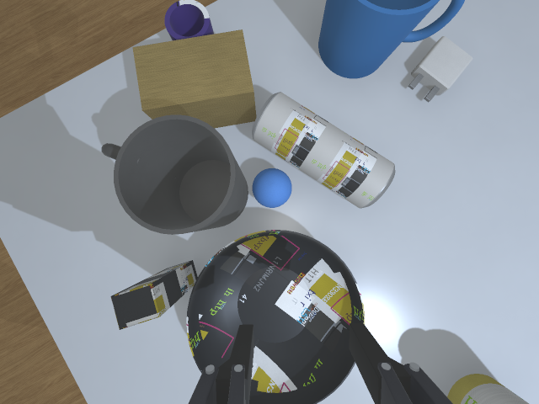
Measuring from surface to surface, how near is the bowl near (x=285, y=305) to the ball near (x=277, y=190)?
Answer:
Around 2.4 centimeters
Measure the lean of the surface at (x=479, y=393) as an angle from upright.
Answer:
Around 0 degrees
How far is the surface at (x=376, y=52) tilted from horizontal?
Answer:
Around 85 degrees
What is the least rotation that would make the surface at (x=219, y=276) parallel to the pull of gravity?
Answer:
Around 53 degrees
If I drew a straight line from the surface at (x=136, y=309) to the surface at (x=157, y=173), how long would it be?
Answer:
Around 10.3 centimeters
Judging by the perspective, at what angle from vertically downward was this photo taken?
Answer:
Around 4 degrees
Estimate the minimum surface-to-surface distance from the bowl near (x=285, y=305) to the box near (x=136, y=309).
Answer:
Around 0.4 centimeters
